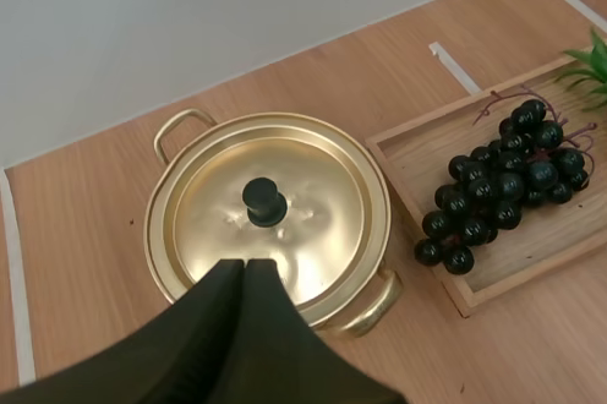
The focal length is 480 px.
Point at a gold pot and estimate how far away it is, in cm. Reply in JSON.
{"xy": [160, 236], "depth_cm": 32.9}
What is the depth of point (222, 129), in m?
0.372
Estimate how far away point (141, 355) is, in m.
0.071
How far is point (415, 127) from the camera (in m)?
0.418
